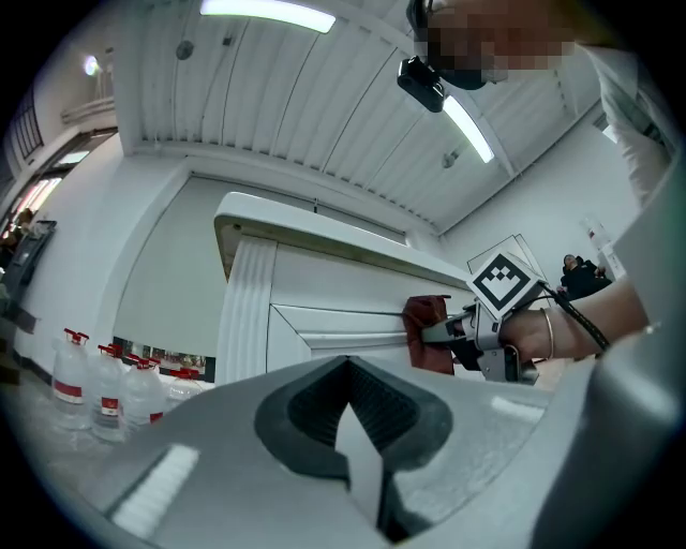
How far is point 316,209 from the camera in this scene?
7.025 feet

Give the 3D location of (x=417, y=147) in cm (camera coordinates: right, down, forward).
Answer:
(100.1, -176.2, 175.4)

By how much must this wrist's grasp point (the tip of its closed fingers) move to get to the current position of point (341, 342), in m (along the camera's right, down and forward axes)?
(-0.012, 0.035, 0.095)

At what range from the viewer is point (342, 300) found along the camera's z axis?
0.769 ft

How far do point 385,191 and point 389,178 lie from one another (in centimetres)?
24.4

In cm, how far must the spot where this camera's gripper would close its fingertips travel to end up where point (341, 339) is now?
10.1

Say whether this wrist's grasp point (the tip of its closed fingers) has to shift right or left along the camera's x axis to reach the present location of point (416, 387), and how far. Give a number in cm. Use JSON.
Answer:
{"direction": "right", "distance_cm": 2.6}

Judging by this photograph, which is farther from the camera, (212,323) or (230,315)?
(212,323)

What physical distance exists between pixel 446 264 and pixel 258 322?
0.475m

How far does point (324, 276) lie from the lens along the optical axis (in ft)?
0.780

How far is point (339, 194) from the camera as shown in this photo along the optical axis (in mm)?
2220

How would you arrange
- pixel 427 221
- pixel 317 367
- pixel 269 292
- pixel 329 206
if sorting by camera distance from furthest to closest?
pixel 427 221
pixel 329 206
pixel 269 292
pixel 317 367

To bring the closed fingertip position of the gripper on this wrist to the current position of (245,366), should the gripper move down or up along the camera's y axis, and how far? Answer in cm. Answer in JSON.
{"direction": "down", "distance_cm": 3.8}

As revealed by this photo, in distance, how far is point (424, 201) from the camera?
259.5 cm

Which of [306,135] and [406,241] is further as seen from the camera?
[406,241]

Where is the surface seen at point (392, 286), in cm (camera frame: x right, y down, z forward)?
(9.4, 2.1, 30.6)

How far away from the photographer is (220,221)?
173 mm

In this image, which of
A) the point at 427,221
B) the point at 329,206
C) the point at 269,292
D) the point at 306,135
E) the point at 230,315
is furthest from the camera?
the point at 427,221

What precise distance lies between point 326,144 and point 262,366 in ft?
7.848

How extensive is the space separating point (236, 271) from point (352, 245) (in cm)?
16.9

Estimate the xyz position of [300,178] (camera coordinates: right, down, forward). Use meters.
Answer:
(-0.584, -1.309, 1.936)

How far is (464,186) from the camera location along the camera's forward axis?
7.326ft

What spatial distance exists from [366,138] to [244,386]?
245.1cm

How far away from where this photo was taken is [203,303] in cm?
110.3

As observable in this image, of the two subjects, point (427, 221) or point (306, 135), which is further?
point (427, 221)

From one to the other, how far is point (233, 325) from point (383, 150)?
8.234 feet

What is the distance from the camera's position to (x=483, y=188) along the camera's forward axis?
2.208 m
